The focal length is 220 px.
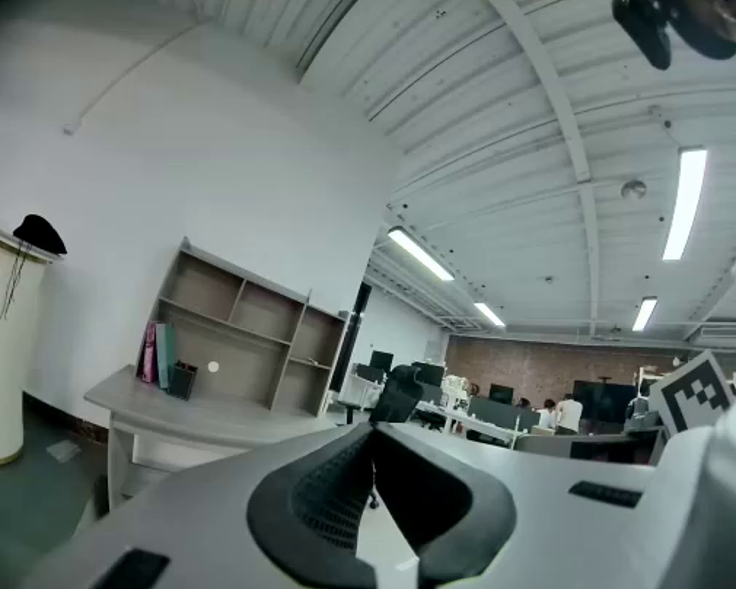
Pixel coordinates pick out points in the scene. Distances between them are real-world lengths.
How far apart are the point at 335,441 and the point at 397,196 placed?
2.67 meters

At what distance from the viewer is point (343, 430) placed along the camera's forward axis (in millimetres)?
91

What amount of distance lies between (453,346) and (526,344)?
1.78m

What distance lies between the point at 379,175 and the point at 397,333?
3.91 m

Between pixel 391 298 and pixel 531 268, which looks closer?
pixel 531 268

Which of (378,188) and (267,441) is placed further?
(378,188)

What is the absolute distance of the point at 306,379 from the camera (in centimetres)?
115.9

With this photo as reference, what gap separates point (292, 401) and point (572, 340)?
555.1cm

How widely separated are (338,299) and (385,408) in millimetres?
1214

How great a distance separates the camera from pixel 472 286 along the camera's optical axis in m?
3.81

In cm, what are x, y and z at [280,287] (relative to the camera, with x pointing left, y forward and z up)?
(45.8, 111.1, 3.9)

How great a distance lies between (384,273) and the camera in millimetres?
4500

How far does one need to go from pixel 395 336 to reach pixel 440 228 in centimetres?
295.0

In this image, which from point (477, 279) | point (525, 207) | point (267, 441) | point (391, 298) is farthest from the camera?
point (391, 298)

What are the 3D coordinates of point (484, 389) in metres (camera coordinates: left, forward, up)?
(-2.835, 4.614, -2.270)

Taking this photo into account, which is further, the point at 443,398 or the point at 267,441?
the point at 443,398

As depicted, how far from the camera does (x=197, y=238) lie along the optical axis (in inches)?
34.94

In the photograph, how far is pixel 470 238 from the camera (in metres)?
2.69

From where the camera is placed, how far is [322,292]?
1.28 metres

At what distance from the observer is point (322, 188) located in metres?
1.32

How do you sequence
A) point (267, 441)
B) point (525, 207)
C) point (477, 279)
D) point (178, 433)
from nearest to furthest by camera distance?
1. point (178, 433)
2. point (267, 441)
3. point (525, 207)
4. point (477, 279)

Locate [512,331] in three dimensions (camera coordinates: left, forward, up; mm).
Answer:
(-3432, 4598, -826)

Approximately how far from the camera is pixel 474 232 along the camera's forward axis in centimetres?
257.1
